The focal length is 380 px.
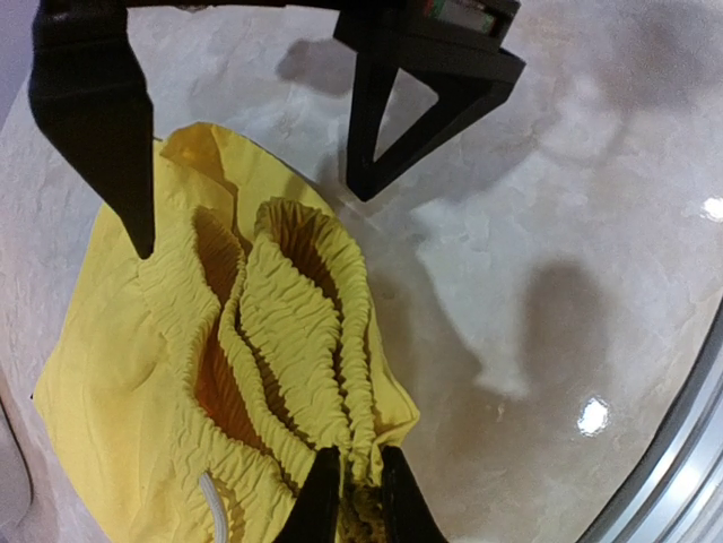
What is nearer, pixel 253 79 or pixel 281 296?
pixel 281 296

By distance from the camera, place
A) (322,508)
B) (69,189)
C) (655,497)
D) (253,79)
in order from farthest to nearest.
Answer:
(69,189)
(253,79)
(655,497)
(322,508)

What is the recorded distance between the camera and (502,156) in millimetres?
183

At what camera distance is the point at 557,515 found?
160 millimetres

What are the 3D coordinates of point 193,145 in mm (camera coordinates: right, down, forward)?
(-96, -70, 203)

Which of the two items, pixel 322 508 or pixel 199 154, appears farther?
pixel 199 154

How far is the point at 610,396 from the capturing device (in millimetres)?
160

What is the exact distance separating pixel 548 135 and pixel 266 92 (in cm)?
16.8

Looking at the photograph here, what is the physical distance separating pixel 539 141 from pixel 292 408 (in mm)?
172

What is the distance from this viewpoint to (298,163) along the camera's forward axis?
0.211 meters

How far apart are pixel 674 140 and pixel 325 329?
8.32 inches

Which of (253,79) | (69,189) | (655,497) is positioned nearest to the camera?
(655,497)

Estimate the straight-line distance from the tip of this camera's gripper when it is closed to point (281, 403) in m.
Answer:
0.053

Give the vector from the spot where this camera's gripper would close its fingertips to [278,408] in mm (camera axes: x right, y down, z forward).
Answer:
(-31, 2, 46)

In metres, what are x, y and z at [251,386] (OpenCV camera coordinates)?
(-0.043, 0.048, 0.145)

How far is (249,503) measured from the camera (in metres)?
0.143

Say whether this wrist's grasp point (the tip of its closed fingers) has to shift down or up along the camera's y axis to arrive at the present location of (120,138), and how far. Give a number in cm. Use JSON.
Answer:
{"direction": "up", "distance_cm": 7.6}

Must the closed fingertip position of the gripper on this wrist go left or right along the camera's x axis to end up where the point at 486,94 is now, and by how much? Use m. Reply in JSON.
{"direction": "right", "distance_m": 0.042}

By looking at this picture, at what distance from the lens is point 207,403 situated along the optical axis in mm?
166

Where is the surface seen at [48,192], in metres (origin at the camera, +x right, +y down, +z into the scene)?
(-0.294, -0.069, 0.278)

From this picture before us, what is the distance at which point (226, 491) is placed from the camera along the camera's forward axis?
0.488 feet

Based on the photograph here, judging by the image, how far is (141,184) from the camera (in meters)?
0.075

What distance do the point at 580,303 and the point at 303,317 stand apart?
0.133 metres

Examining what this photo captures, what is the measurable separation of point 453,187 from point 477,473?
0.149 m

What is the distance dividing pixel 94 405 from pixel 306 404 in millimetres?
182

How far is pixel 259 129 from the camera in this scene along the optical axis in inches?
8.63

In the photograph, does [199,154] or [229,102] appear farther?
[229,102]
